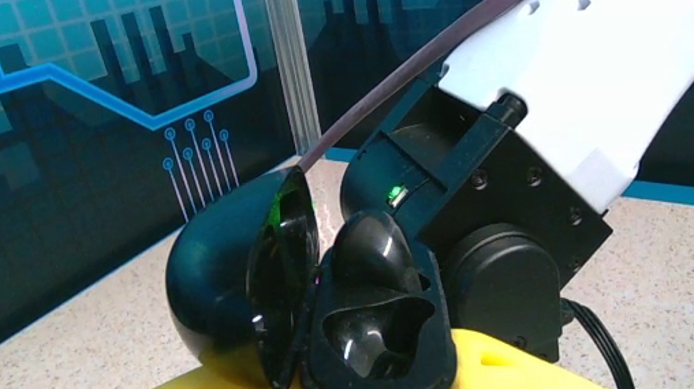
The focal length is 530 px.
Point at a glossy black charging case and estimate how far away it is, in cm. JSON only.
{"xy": [355, 320], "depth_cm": 7.4}
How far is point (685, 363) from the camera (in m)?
0.42
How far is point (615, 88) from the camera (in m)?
0.16
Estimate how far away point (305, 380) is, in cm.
6.2
